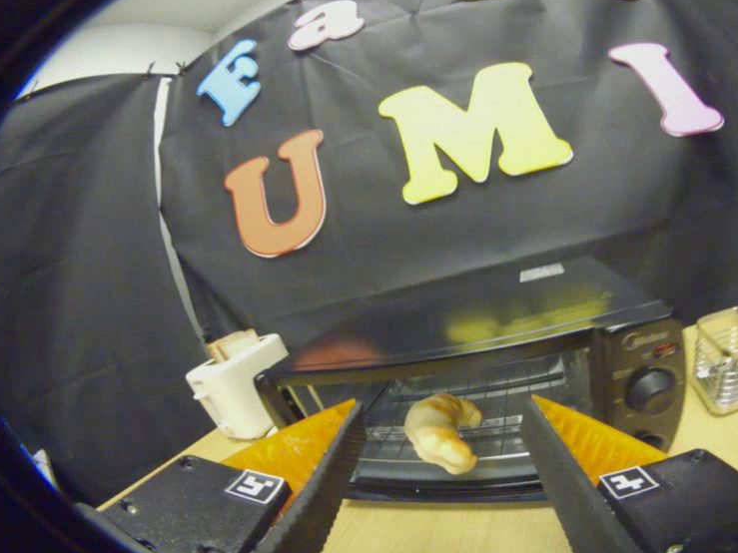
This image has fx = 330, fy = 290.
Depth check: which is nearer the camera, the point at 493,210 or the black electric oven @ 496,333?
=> The black electric oven @ 496,333.
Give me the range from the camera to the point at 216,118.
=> 32 inches.
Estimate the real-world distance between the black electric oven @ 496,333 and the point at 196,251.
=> 36 inches.
